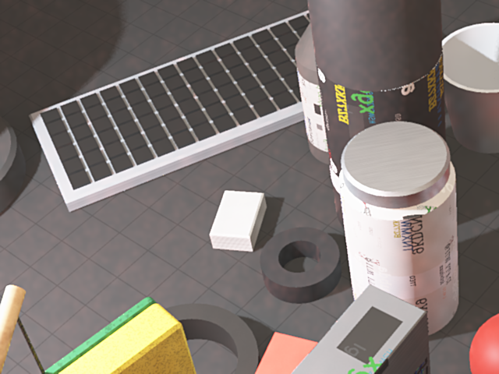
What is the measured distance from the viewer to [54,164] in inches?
37.28

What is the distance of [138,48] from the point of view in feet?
3.513

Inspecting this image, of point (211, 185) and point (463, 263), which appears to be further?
point (211, 185)

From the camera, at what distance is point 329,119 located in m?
0.783

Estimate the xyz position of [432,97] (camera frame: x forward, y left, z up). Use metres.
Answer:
(0.757, -0.126, 0.061)

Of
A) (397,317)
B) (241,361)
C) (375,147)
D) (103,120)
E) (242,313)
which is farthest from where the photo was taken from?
(103,120)

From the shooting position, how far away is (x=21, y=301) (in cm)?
52.7

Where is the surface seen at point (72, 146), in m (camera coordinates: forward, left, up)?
(0.956, 0.153, 0.035)

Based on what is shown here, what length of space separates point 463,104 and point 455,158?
0.058 m

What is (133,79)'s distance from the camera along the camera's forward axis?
101.0 cm

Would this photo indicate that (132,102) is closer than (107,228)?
No

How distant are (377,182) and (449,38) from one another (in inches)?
9.86

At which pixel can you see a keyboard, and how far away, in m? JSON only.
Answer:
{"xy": [174, 114], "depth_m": 0.966}

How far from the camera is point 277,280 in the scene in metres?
0.810

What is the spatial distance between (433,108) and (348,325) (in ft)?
0.782

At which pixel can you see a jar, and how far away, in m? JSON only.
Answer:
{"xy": [402, 216], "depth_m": 0.685}

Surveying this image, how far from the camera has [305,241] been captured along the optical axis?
834 millimetres

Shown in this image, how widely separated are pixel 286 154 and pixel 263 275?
0.474 ft

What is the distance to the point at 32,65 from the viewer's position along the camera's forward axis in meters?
1.078
